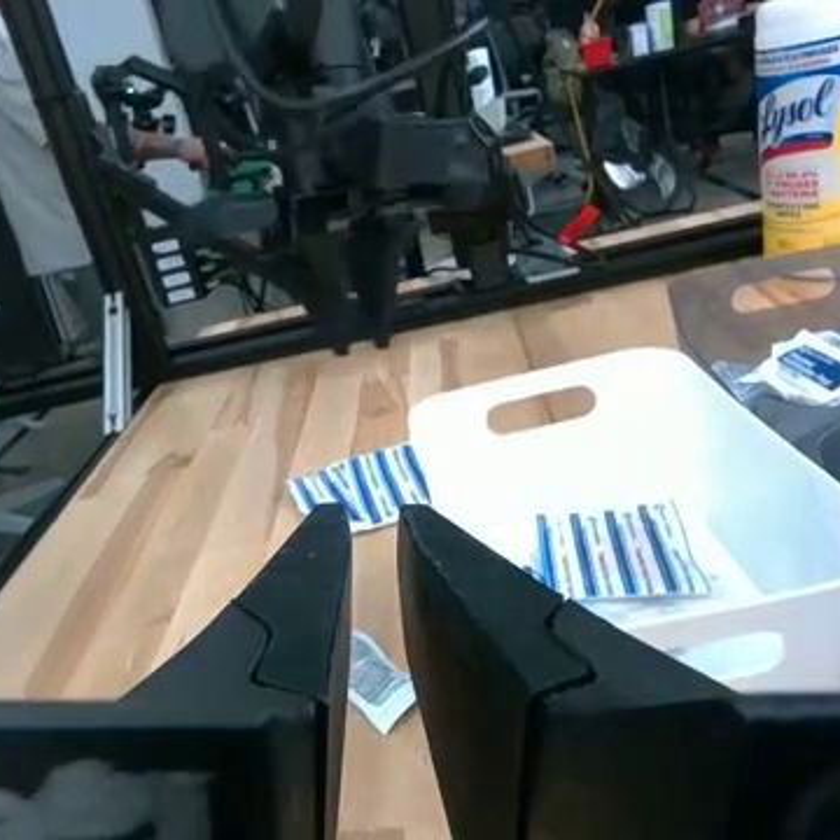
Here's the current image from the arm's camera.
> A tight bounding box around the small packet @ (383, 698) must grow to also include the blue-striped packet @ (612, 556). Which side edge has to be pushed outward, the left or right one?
Right
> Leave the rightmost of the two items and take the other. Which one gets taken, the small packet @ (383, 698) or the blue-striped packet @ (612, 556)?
The small packet
